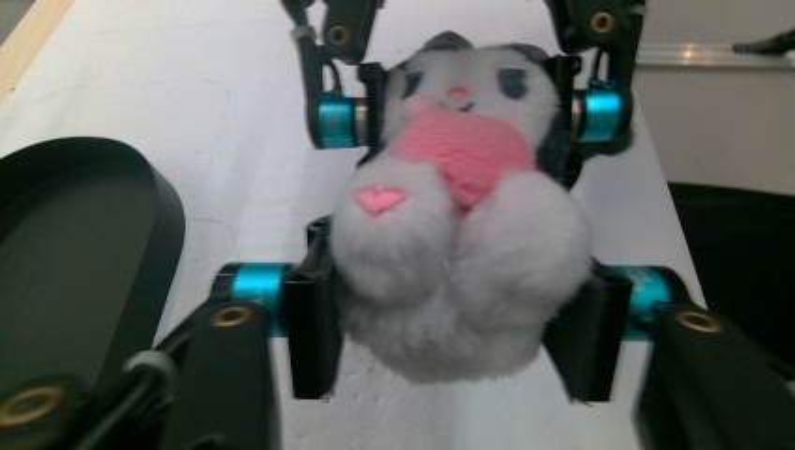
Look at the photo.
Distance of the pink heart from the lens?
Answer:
7.0 cm
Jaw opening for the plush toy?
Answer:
4.1 cm
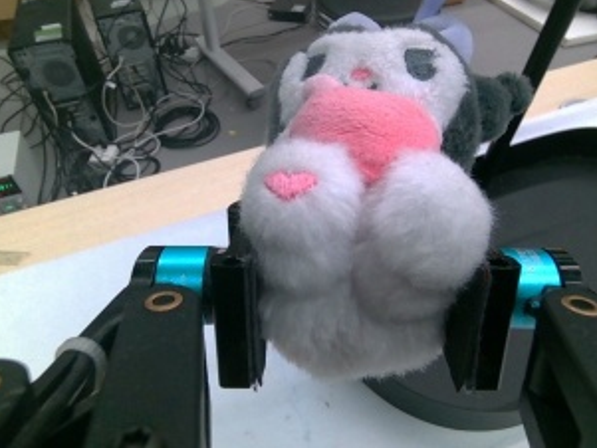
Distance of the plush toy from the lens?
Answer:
7.2 cm
